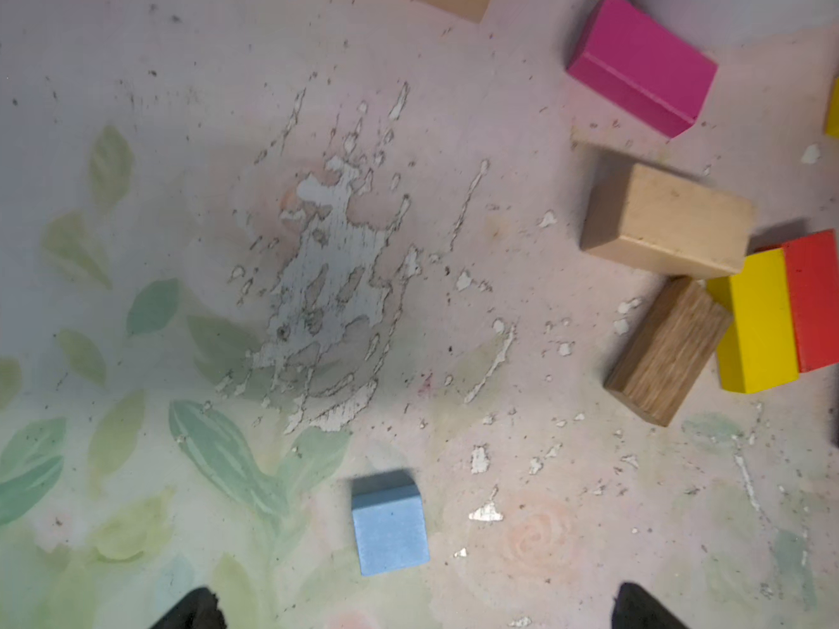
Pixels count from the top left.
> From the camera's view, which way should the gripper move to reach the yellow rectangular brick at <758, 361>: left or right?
right
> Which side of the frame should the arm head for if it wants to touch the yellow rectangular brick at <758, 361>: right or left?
right
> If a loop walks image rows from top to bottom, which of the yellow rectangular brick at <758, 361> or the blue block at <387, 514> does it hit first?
the yellow rectangular brick
